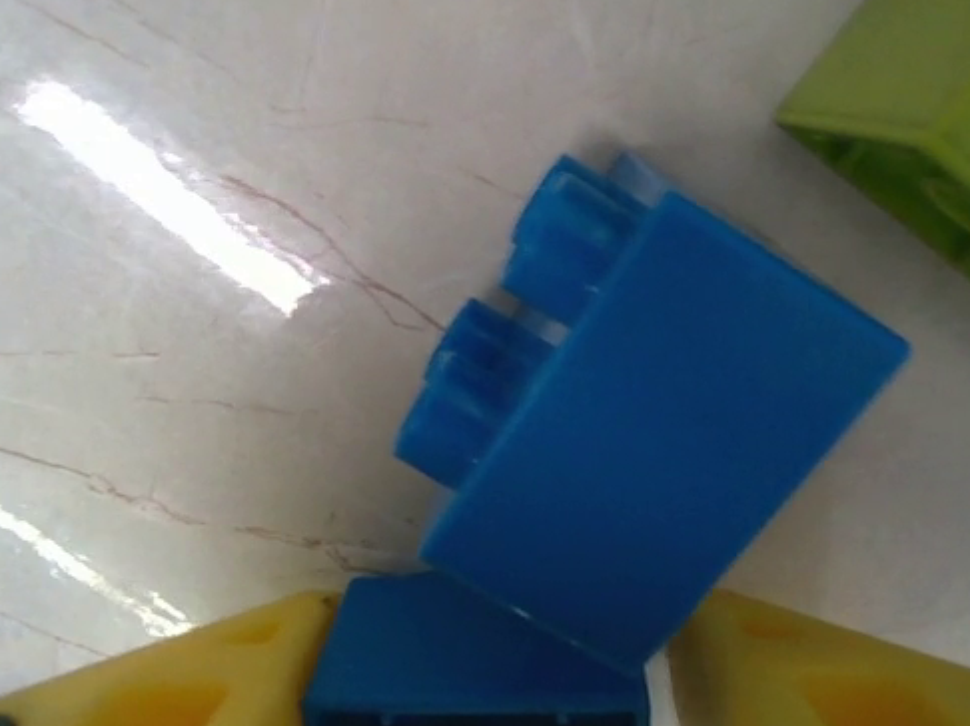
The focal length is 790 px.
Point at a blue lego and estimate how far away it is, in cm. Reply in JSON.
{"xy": [440, 707], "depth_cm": 6.9}
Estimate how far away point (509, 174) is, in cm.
7.8
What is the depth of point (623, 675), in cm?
7.0
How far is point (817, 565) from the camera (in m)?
0.09
